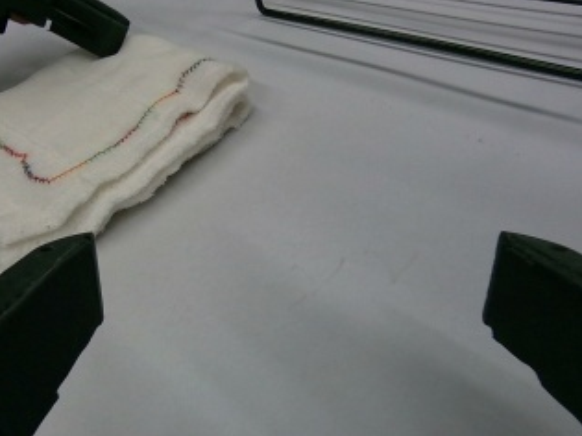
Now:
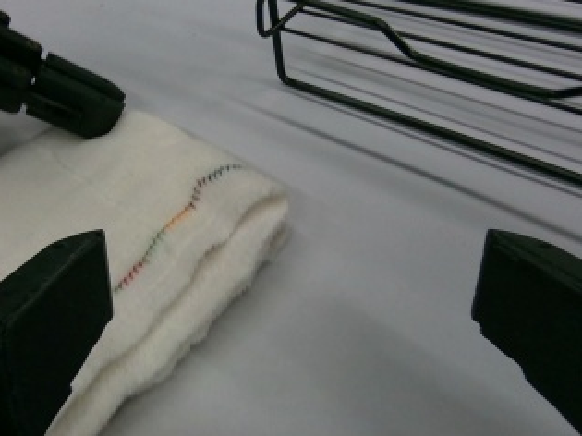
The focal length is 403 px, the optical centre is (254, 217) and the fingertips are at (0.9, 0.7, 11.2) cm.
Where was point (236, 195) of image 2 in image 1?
[209, 77]
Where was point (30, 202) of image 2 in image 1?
[54, 97]
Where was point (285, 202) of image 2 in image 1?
[246, 79]
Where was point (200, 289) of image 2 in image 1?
[176, 138]
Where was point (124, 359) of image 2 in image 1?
[116, 183]
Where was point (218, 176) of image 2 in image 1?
[197, 67]
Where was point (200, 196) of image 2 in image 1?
[184, 84]
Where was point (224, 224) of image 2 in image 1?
[200, 98]
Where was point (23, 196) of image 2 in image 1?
[48, 95]
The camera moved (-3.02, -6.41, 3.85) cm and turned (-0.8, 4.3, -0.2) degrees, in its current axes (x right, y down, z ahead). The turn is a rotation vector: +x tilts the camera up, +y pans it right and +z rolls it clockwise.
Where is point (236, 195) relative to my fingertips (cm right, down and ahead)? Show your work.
In image 1: (209, 77)
Lens distortion: small
With the camera's turn undone = (209, 77) rotated by (0.8, -4.3, 0.2) degrees = (178, 69)
Disparity in y = 69 - 195 = -126 px
Pixels from centre = 69 - 217 = -148 px
Depth = (focal length * move down - pixels from centre * move ahead) / disparity = (403 * (-6.41) - (-148) * 3.85) / (-126) = (-2583.23 - (-569.8)) / (-126) = -2013.43 / (-126) = 16.0 cm
Right of the camera = (x - centre x) * depth / focal length = (236 - 254) * 16.0 / 403 = -0.7 cm
Down from the camera = (y - centre y) * depth / focal length = (195 - 217) * 16.0 / 403 = -0.9 cm
From the fingertips = (right, down, depth) - fingertips = (-0.7, -0.9, 16.0) - (0.9, 0.7, 11.2) = (-1.6, -1.6, 4.8) cm
Between the fingers? no
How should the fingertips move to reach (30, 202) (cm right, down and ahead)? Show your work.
In image 1: (54, 97)
Lens distortion: small
With the camera's turn undone = (54, 97) rotated by (0.8, -4.3, 0.2) degrees = (14, 85)
Disparity in y = 85 - 202 = -117 px
Pixels from centre = 85 - 217 = -132 px
Depth = (focal length * move down - pixels from centre * move ahead) / disparity = (403 * (-6.41) - (-132) * 3.85) / (-117) = (-2583.23 - (-508.2)) / (-117) = -2075.03 / (-117) = 17.7 cm
Right of the camera = (x - centre x) * depth / focal length = (30 - 254) * 17.7 / 403 = -9.8 cm
Down from the camera = (y - centre y) * depth / focal length = (202 - 217) * 17.7 / 403 = -0.7 cm
From the fingertips = (right, down, depth) - fingertips = (-9.8, -0.7, 17.7) - (0.9, 0.7, 11.2) = (-10.7, -1.4, 6.5) cm
Between the fingers? no
